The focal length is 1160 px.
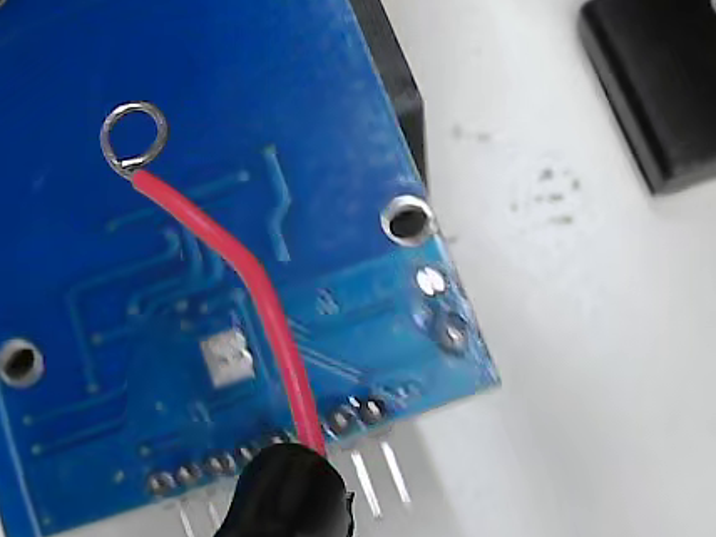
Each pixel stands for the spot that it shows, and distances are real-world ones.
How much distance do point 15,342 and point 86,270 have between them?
0.017 m

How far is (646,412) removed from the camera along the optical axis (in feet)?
0.837

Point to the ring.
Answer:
(131, 138)

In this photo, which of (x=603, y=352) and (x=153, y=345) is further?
(x=603, y=352)

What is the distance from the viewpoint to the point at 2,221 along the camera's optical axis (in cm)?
19.1

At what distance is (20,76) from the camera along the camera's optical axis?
19.9 cm

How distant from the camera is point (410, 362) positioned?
182 mm

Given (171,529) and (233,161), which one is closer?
(233,161)

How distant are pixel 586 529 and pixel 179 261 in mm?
116

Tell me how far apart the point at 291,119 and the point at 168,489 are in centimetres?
6.5

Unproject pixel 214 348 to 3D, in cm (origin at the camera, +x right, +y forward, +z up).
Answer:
(-2.3, 18.3, -1.3)

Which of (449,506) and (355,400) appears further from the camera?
(449,506)

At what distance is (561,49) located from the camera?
285 mm

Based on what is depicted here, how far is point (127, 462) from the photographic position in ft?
0.586

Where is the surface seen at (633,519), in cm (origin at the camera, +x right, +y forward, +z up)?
(6.1, 24.7, -5.7)

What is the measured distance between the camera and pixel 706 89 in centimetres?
26.6

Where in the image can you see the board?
[59,52]

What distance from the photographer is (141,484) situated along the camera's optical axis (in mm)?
178

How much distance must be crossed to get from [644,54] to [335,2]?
102 millimetres
